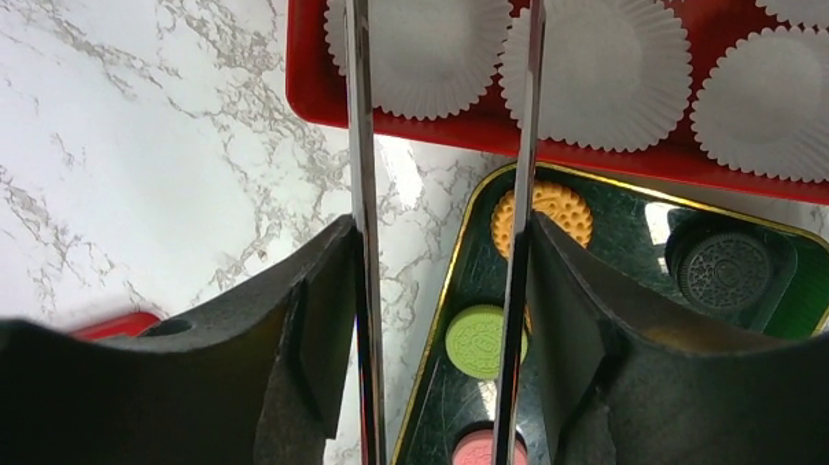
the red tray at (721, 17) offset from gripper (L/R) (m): 0.116 to the right
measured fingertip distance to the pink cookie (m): 0.234
